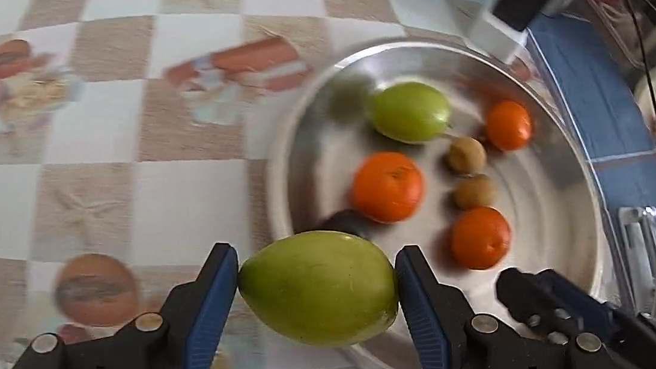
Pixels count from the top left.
[request] will need to grip the orange at <387, 182>, how wide is it
[reply] 3.9 cm
[request] Need depth of the orange at <387, 182> from the camera.
[reply] 18.9 cm
[request] Can you estimate how far the metal bowl at <547, 198> is from the green pear-shaped fruit at <324, 288>?
[reply] 22.3 cm
[request] I'm trying to figure out if the green pear-shaped fruit at <324, 288> or the metal bowl at <547, 198> is closer to the camera. Which?
[reply] the green pear-shaped fruit
